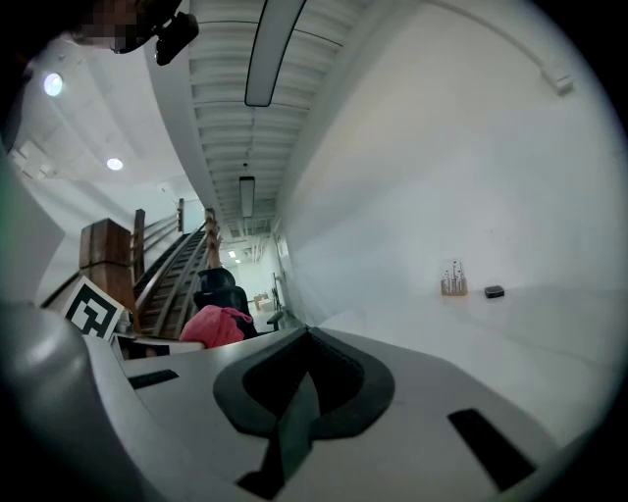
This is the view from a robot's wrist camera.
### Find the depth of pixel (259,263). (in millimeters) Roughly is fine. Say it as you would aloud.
four thousand one hundred ninety-six millimetres

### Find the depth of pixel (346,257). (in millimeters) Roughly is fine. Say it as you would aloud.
one thousand one hundred seven millimetres

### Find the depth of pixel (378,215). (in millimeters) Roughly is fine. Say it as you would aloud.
seven hundred seventy-seven millimetres

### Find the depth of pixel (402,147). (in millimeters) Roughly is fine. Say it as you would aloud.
five hundred forty-four millimetres

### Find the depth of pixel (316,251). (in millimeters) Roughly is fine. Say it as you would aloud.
one thousand five hundred seventy-two millimetres

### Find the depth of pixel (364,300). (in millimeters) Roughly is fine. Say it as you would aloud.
nine hundred eighty-seven millimetres

